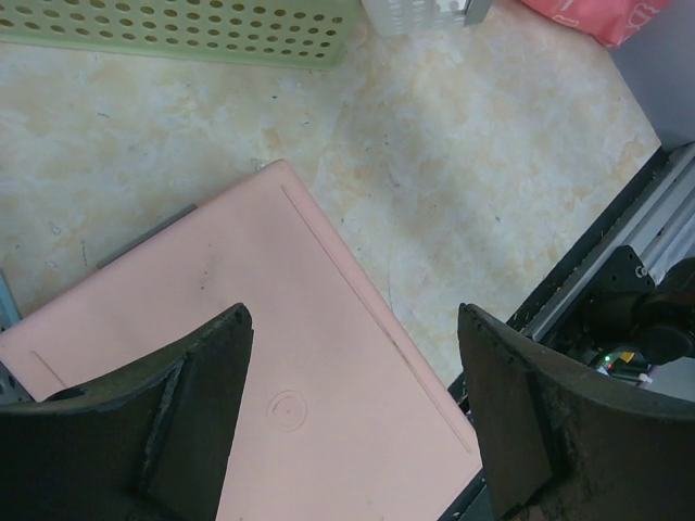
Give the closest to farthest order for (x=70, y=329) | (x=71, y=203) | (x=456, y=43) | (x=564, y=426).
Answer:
(x=564, y=426)
(x=70, y=329)
(x=71, y=203)
(x=456, y=43)

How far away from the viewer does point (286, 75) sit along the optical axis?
1.204 feet

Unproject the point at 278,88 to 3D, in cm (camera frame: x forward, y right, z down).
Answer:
(36.4, -6.4, -14.9)

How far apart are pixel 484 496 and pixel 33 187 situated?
454 millimetres

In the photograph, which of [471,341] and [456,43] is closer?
[471,341]

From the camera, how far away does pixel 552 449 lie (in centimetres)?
7.7

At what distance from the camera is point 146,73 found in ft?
1.069

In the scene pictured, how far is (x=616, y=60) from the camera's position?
53.7cm

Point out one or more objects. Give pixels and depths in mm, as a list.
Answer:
- pink tray [272, 358]: 260 mm

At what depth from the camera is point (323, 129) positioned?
1.231 feet

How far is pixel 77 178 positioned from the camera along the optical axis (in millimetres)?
303

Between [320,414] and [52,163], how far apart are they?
0.257 metres

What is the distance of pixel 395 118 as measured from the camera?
403 mm

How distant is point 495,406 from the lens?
0.108 meters

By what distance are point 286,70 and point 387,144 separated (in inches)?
4.37

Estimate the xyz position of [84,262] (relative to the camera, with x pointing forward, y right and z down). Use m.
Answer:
(0.300, -0.192, 0.001)

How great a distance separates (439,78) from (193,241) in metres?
0.306

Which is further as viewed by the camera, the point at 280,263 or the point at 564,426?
the point at 280,263
